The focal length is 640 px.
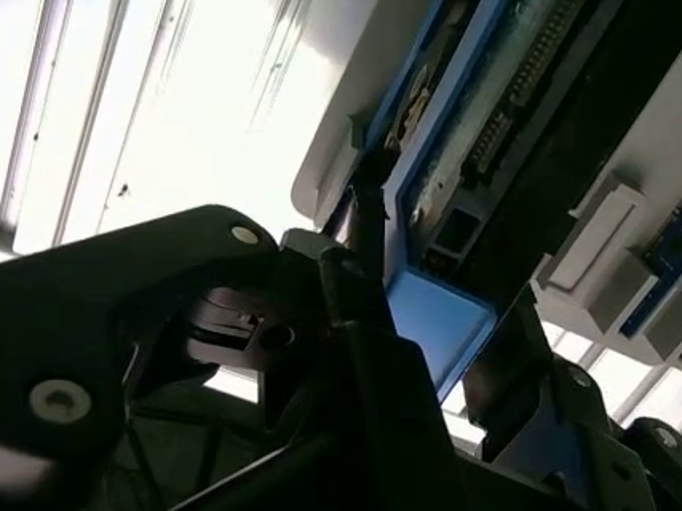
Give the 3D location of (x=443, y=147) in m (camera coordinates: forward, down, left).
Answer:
(0.129, -0.022, -0.021)

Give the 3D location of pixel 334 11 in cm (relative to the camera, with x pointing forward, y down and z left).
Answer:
(24.9, -9.2, 0.2)

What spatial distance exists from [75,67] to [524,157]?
0.692 ft

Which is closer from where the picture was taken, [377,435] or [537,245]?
[377,435]

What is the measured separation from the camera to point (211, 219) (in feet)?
0.35

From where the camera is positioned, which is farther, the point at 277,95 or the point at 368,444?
the point at 277,95

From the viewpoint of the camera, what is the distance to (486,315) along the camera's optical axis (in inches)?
4.61

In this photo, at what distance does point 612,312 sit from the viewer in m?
0.28

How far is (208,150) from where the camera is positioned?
274 millimetres

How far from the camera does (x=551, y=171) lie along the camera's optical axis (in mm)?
108

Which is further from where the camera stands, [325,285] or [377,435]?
[325,285]

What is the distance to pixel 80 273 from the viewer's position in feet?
0.28

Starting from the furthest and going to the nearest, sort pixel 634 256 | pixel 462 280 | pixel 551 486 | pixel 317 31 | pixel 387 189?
pixel 634 256 > pixel 317 31 > pixel 387 189 > pixel 462 280 > pixel 551 486

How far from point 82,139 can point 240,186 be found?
2.61 inches

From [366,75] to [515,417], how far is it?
173 mm

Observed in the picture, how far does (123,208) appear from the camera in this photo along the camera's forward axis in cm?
28.7

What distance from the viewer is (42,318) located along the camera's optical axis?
0.07m

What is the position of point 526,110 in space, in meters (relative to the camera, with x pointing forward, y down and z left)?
(0.108, -0.025, -0.032)

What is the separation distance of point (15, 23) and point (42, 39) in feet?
0.03

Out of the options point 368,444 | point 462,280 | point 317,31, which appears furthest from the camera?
point 317,31

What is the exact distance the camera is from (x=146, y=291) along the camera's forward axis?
3.40 inches

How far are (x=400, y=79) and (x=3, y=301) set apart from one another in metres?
0.18
